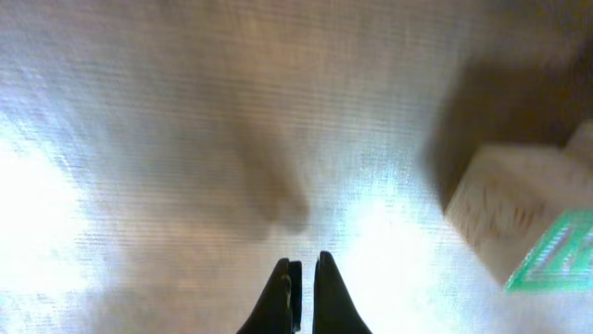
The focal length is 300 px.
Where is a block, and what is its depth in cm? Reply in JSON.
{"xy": [523, 193], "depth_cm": 7.5}
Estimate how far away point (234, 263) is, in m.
0.107
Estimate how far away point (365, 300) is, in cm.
13.0
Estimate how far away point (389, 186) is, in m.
0.096
